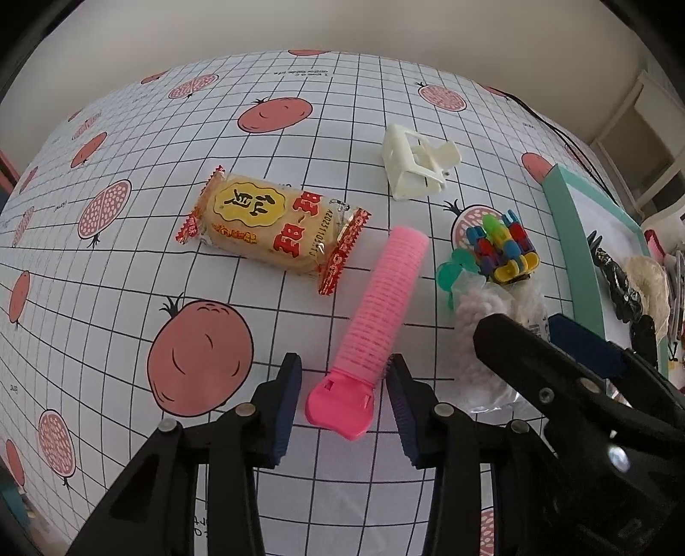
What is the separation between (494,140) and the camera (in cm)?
21.2

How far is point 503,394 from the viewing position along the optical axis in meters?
0.09

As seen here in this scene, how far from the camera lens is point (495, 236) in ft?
0.42

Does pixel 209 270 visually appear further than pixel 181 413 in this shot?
Yes

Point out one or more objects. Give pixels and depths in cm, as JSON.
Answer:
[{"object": "snack packet", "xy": [274, 227], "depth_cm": 12.6}, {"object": "pink hair roller", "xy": [377, 317], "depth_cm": 11.5}]

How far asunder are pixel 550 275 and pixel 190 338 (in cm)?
25.6

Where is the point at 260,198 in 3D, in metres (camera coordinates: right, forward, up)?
(-0.043, 0.131, 0.052)

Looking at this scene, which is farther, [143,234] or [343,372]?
[143,234]

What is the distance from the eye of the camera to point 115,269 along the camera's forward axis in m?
0.14

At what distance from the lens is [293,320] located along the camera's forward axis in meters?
0.14

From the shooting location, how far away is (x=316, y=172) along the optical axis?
0.17m

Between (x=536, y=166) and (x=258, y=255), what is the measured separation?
0.987ft

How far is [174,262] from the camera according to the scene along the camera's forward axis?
142mm

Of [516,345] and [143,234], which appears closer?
[516,345]

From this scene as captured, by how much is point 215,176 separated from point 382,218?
11.0 centimetres

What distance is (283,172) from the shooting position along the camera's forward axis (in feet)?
0.56

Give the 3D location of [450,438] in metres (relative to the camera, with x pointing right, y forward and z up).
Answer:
(0.031, 0.062, -0.041)

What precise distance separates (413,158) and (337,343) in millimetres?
120
